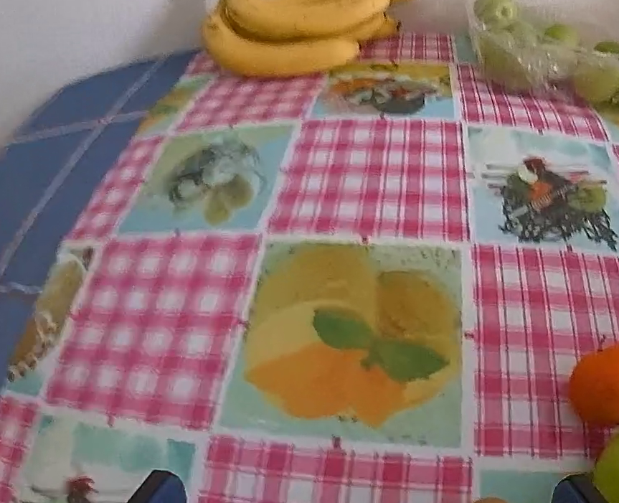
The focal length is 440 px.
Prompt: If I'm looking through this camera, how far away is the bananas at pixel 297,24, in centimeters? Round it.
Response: It's roughly 38 cm from the lens.

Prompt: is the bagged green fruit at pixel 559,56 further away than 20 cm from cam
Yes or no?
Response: Yes.

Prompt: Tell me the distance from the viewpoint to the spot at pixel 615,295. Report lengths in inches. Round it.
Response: Roughly 8 in from the viewpoint.

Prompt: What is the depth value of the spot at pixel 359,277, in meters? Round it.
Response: Depth: 0.24 m.

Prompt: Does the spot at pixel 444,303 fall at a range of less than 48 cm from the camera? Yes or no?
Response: Yes.

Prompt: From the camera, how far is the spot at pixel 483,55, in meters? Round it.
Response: The camera is 0.34 m from the spot at pixel 483,55.

